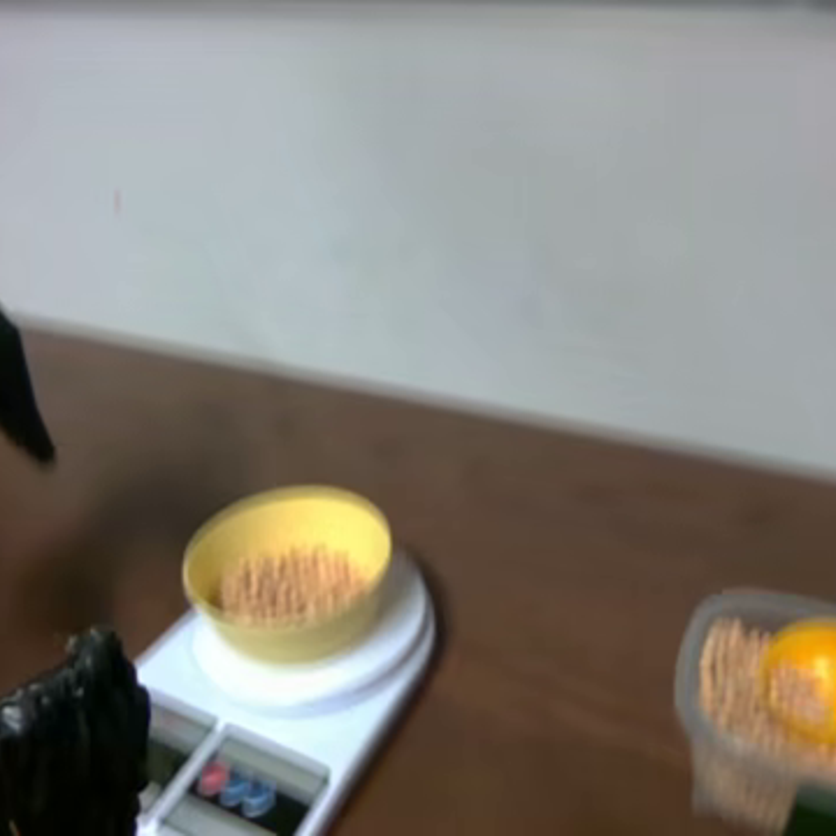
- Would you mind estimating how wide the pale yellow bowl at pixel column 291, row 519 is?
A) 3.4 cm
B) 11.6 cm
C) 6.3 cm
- B
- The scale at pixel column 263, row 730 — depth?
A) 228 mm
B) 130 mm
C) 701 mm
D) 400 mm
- D
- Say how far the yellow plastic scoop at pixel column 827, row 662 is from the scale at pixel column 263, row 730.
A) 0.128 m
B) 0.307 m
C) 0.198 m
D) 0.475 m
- B
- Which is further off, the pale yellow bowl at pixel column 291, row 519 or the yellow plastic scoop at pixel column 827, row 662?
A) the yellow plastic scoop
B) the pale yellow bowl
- B
